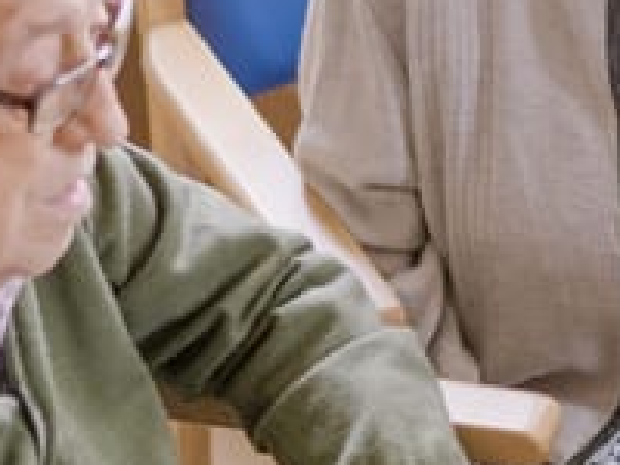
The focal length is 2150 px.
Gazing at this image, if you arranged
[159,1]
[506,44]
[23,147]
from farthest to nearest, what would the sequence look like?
[159,1], [506,44], [23,147]

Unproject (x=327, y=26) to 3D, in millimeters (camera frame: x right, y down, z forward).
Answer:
(13, -158, 1659)

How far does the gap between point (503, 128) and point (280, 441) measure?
324mm

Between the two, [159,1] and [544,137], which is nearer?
[544,137]

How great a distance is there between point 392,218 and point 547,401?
10.4 inches

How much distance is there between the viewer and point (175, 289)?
1419 millimetres

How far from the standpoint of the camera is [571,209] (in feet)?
5.32

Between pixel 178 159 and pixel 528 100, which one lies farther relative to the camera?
pixel 178 159

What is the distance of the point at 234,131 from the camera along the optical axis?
5.86ft

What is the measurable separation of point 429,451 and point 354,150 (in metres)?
0.33

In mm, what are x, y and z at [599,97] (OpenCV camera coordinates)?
(218, -102, 1610)

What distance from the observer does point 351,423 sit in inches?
55.5

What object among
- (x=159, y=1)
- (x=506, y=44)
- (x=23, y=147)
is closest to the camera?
(x=23, y=147)

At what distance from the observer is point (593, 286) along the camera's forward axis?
1.64 m

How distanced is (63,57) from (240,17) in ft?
2.64

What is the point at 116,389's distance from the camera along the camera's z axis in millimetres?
1376

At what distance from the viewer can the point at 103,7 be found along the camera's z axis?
1182 mm

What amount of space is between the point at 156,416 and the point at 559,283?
389mm

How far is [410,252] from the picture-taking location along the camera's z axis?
1690 mm

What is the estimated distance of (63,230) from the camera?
3.96 ft

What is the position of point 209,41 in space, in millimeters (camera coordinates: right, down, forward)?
(-90, -172, 1966)

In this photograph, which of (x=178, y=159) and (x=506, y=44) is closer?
(x=506, y=44)

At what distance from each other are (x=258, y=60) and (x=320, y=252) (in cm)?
48
